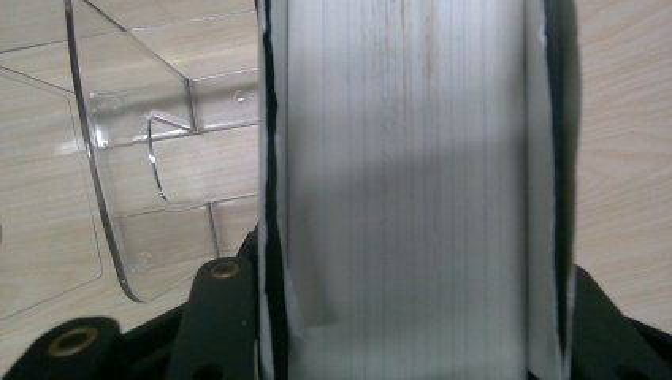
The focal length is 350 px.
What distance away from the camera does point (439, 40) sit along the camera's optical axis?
0.065 meters

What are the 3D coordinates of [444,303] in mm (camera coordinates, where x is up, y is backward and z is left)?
(-22, -66, -21)

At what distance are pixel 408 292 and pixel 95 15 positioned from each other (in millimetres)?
191

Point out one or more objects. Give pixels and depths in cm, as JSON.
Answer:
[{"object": "thick white book", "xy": [404, 190], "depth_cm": 6.6}]

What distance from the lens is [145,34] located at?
0.860 feet

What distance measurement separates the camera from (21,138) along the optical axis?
25.6cm

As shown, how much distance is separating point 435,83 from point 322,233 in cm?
3.6

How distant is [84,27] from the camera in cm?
16.3

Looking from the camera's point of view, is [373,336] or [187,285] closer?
[373,336]

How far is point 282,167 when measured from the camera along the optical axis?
0.216 ft

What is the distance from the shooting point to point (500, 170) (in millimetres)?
65

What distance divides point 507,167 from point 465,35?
26 millimetres

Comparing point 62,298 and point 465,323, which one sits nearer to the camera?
point 465,323

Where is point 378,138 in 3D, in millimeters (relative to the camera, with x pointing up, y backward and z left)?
(10, -66, -8)

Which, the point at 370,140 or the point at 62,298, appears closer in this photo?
the point at 370,140

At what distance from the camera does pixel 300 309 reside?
0.066 m

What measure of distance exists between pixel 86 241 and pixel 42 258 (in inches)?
1.40

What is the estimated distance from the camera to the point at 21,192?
0.258 metres
